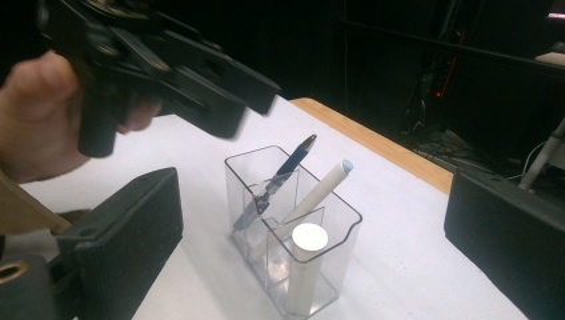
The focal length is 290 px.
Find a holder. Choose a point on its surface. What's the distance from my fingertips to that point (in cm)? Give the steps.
Where the fingertips would meet: pixel (305, 182), depth ≈ 11.2 cm
Holder: pixel (261, 236), depth ≈ 23.9 cm
Ahead = object depth − fingertip depth = 23.9 − 11.2 = 12.7 cm
Right of the fingertips ≈ -2.5 cm
Down from the fingertips ≈ 5.4 cm
Straight-line distance = √(ahead² + right² + down²) = √(12.7² + (-2.5)² + 5.4²) = 14.0 cm
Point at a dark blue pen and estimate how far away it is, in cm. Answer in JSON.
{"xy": [299, 155], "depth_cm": 26.7}
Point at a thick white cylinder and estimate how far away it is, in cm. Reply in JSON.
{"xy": [308, 234], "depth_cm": 21.6}
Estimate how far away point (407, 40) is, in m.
1.179
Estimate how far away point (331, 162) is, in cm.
47.0
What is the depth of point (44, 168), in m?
0.239
